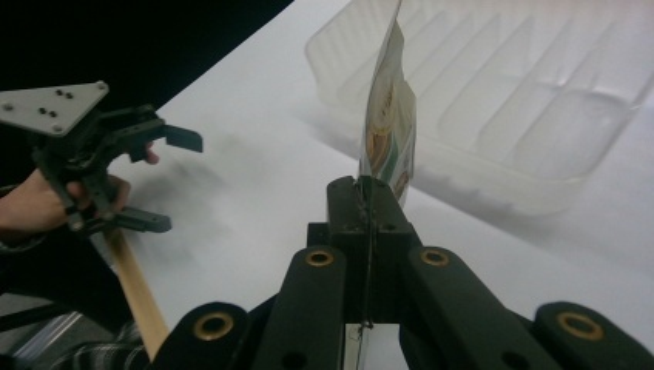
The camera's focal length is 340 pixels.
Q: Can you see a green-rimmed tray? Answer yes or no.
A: No.
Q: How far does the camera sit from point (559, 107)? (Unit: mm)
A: Roughly 249 millimeters.
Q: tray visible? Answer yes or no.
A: Yes.
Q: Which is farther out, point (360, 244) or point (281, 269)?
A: Point (281, 269).
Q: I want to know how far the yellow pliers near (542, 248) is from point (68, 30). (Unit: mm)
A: I can't see the yellow pliers here.
